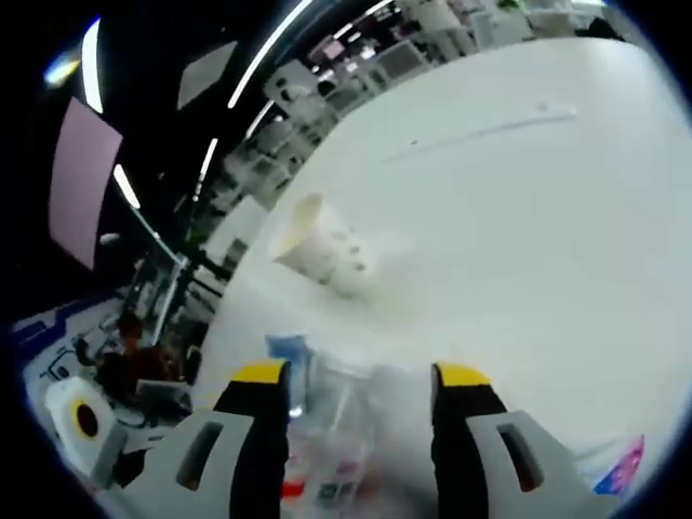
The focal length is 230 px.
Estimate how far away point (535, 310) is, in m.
0.102
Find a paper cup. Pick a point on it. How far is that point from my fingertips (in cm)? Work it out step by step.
Where the fingertips would meet: at (376, 357), depth ≈ 12.8 cm
Paper cup: at (316, 245), depth ≈ 16.2 cm
Forward = object depth - fingertip depth = 16.2 - 12.8 = 3.4 cm
Right of the fingertips ≈ -4.1 cm
Down from the fingertips ≈ -6.8 cm
Distance = √(forward² + right² + down²) = √(3.4² + (-4.1)² + (-6.8)²) = 8.6 cm
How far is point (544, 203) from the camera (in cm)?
12.6
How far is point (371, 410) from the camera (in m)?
0.136
